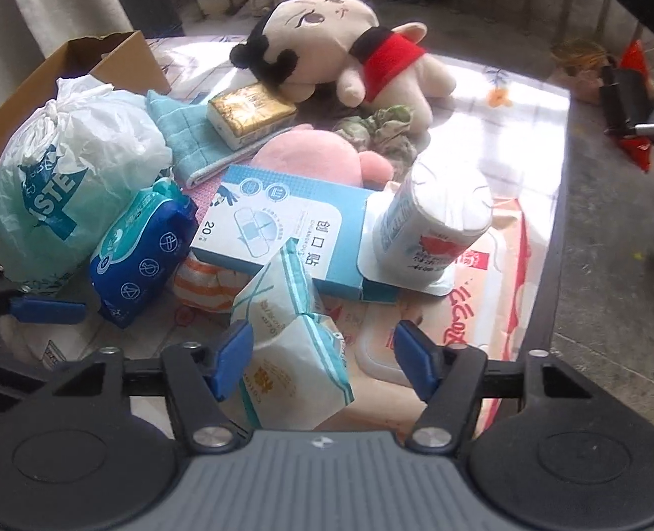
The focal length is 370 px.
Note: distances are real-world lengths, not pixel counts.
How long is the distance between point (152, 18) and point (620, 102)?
5.238ft

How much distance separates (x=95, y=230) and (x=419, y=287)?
0.891 ft

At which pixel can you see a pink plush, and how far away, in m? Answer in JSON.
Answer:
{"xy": [312, 150], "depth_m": 0.279}

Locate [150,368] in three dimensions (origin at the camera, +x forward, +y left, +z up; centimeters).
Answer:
(8.6, 4.5, -2.7)

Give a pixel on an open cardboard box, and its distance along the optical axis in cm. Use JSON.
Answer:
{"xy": [43, 86], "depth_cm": 49.7}

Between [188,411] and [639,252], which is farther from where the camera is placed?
[639,252]

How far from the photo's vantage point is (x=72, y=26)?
81.0 centimetres

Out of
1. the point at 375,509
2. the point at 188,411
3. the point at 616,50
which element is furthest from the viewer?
the point at 616,50

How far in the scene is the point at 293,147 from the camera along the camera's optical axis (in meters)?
0.28

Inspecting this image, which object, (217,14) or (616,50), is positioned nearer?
(616,50)

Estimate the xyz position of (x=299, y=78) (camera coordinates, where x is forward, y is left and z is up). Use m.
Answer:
(0.351, 0.028, 0.192)

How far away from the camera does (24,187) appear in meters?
0.24

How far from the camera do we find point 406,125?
32.6 cm

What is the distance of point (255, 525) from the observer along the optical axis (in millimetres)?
40

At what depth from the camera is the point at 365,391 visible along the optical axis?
22.7cm

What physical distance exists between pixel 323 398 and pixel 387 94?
0.975ft

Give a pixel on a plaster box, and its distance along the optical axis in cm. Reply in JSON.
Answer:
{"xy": [277, 230], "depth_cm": 23.5}

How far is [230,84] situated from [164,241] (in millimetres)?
324

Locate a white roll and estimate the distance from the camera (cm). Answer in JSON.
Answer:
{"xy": [437, 220], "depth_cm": 17.0}

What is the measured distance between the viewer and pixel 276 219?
23.9 centimetres

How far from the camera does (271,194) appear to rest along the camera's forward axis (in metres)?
0.25

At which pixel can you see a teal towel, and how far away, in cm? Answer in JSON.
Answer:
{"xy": [182, 135], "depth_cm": 34.3}

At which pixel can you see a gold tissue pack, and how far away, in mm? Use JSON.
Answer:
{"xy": [250, 110], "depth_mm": 339}
